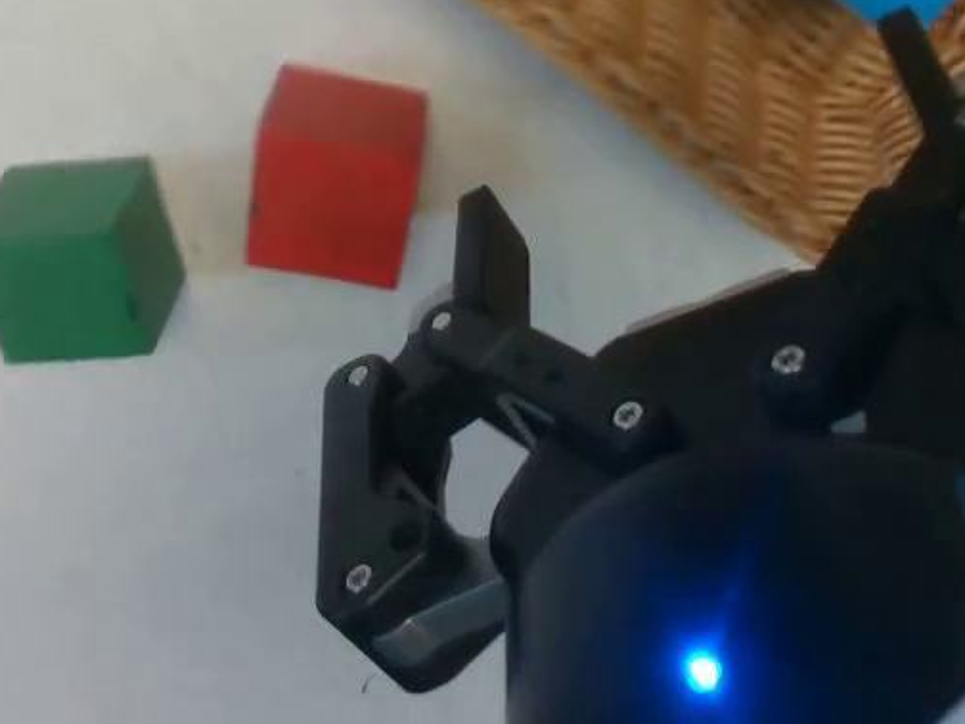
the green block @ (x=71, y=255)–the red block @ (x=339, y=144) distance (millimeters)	95
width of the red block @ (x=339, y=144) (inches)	2
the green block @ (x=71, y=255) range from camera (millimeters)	366
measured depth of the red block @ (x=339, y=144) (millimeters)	347
